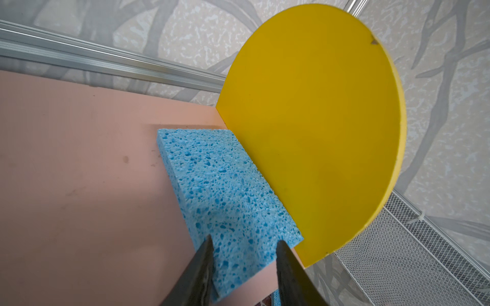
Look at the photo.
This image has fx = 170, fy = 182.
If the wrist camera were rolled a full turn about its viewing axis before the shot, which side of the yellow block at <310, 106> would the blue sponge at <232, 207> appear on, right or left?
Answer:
left
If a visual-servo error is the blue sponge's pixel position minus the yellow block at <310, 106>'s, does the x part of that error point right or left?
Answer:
left
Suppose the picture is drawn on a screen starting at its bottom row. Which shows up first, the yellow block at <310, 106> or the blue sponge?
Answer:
the blue sponge
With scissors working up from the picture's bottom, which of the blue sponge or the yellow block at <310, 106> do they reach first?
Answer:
the blue sponge
